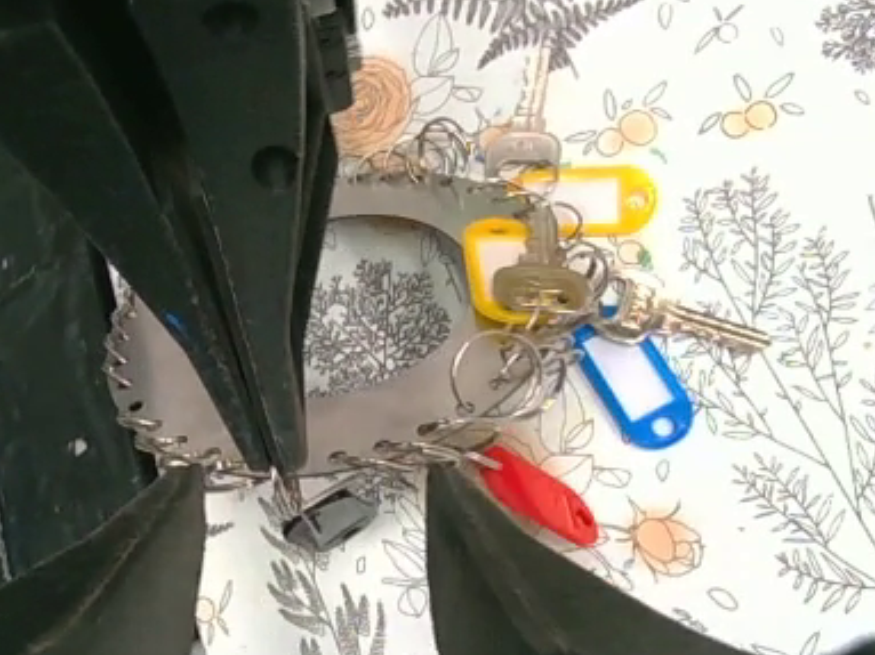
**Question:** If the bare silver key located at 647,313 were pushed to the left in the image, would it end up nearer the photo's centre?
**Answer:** Yes.

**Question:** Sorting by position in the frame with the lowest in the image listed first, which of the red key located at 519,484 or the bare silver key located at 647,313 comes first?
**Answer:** The red key.

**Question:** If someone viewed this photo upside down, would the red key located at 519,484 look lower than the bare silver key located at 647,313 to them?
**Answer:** No.

